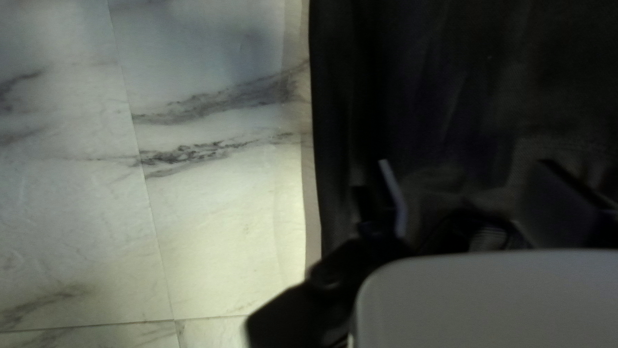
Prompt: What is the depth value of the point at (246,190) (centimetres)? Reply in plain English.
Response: The z-distance from the camera to the point at (246,190) is 17 cm.

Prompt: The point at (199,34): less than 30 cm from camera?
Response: Yes.

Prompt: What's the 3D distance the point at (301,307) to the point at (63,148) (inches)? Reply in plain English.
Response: Measured point to point, the point at (301,307) and the point at (63,148) are 5 in apart.

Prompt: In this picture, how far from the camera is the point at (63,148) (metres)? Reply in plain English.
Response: The range from the camera to the point at (63,148) is 0.15 m.

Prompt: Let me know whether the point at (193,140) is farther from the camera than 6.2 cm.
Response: Yes.

